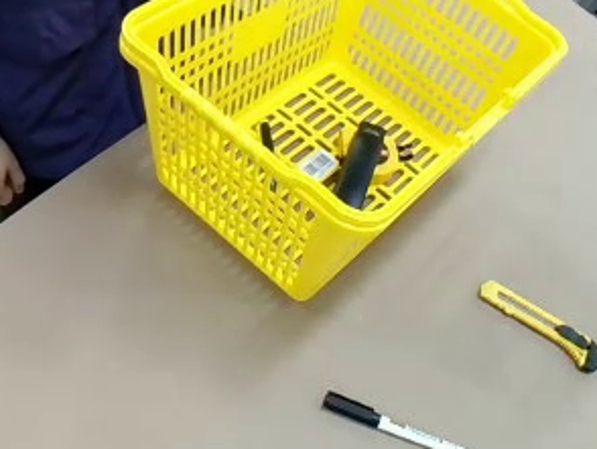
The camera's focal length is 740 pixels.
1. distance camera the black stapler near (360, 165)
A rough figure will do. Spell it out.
sixty-eight centimetres
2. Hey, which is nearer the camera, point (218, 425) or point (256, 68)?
point (218, 425)
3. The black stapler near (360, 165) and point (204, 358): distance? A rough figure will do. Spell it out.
twenty-three centimetres
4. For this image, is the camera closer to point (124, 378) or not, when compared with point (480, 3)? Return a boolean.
true
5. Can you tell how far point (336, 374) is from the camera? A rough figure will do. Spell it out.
sixty-three centimetres
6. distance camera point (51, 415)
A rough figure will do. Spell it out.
fifty-five centimetres
